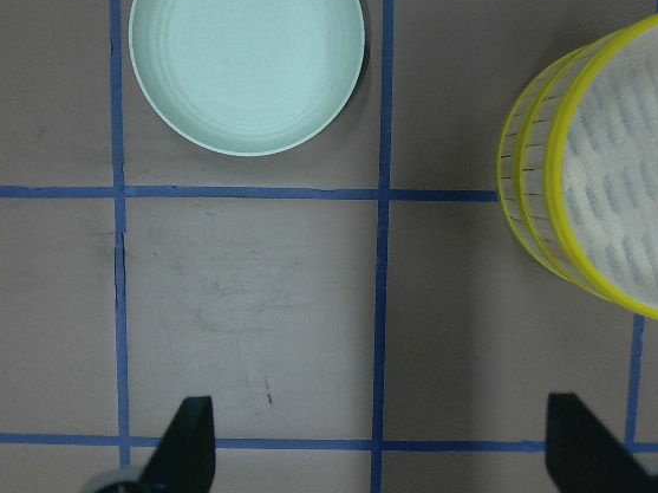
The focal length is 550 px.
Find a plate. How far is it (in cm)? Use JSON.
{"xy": [248, 23], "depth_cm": 48.5}
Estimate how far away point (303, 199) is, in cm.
50.2
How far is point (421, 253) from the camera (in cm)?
50.6
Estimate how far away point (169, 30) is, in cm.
48.3
